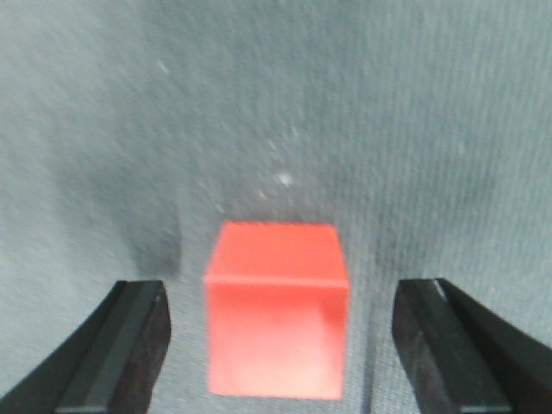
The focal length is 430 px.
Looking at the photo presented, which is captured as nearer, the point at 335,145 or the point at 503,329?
the point at 503,329

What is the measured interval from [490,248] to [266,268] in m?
0.069

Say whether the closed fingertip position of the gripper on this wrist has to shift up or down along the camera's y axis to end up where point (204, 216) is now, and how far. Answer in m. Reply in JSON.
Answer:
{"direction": "up", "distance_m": 0.023}

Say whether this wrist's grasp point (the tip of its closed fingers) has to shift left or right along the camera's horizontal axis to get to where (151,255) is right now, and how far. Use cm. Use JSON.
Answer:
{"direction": "left", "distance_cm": 3.8}

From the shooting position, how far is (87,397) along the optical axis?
0.070m

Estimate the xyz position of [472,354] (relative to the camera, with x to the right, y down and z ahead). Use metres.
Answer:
(0.040, 0.033, 0.087)

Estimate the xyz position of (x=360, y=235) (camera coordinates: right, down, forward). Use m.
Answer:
(0.025, 0.013, 0.127)

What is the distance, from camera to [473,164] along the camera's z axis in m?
0.118

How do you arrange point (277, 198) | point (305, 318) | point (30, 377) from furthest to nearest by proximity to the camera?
1. point (277, 198)
2. point (305, 318)
3. point (30, 377)

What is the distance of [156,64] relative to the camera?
0.112 meters

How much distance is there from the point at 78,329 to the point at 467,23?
0.375 ft

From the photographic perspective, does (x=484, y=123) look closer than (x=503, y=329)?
No

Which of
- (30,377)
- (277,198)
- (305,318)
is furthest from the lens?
(277,198)

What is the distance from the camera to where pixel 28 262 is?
0.437 ft

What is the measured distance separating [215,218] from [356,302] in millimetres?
52

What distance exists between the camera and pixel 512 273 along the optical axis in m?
0.129

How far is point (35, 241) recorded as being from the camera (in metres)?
0.131

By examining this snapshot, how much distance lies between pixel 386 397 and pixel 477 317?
0.217 feet

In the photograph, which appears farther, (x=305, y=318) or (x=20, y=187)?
(x=20, y=187)

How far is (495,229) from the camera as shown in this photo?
0.409 ft

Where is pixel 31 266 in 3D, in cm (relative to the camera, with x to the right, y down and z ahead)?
(-7.6, 2.3, 13.4)

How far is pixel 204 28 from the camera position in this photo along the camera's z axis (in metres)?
0.108

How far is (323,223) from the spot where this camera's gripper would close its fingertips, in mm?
26

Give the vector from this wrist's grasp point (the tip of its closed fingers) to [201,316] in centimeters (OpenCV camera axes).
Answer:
(-2.4, 1.0, 1.8)

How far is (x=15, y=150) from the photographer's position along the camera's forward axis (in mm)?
121

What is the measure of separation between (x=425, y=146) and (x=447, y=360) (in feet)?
0.181

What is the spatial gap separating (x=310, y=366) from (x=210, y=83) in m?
0.077
